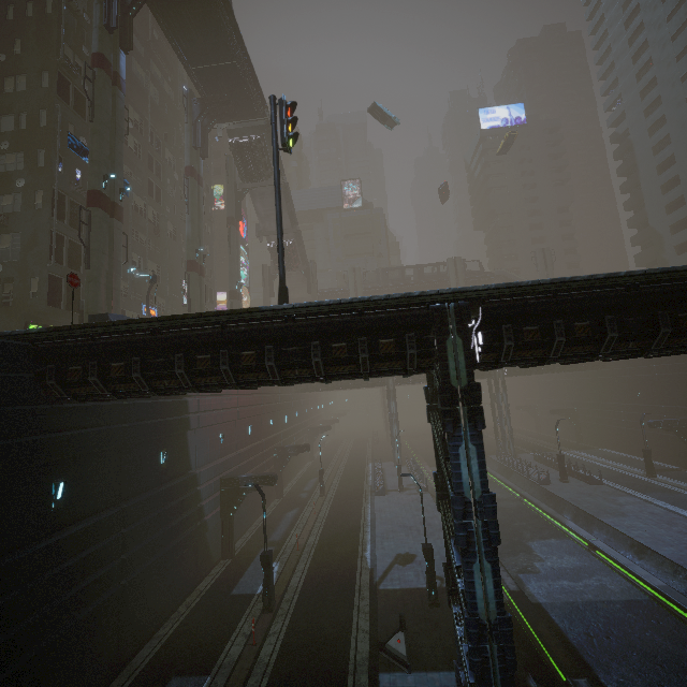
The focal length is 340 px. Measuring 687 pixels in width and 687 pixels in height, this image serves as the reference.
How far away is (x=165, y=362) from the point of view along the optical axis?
1013cm

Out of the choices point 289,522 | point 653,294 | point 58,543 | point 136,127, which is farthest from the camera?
point 136,127

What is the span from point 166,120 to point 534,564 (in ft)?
180

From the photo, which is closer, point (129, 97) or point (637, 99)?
point (129, 97)

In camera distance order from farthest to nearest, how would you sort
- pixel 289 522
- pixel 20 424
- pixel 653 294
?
1. pixel 289 522
2. pixel 20 424
3. pixel 653 294

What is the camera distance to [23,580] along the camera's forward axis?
9.64 m

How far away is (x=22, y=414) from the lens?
1001 centimetres

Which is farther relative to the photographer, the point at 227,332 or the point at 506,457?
the point at 506,457

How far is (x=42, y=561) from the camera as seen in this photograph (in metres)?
10.2

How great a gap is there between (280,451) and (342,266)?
44094mm

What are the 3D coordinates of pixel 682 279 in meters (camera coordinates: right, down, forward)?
(9.51, -1.79, 9.64)

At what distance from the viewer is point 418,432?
244 ft

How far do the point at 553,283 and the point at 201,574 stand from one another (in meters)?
22.3

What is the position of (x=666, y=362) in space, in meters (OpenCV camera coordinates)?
(31.78, 1.85, 33.84)

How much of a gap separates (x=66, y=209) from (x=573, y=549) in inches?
1592

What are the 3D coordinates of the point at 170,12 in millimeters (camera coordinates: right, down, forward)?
(-12720, -24297, 25203)

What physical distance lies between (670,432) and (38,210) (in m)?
56.4

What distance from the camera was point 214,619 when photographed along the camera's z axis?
51.0 ft

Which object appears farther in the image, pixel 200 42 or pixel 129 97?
pixel 129 97

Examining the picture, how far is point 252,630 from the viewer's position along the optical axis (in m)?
13.8

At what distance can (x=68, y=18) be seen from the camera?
25578 mm

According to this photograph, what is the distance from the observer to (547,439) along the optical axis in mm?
53688

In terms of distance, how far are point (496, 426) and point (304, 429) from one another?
26.1 metres
